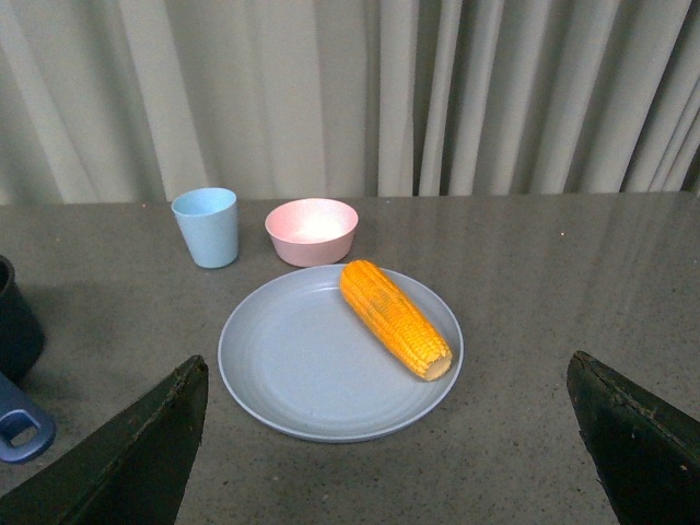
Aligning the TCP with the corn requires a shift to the right.
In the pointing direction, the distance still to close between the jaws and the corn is 25.3 cm.
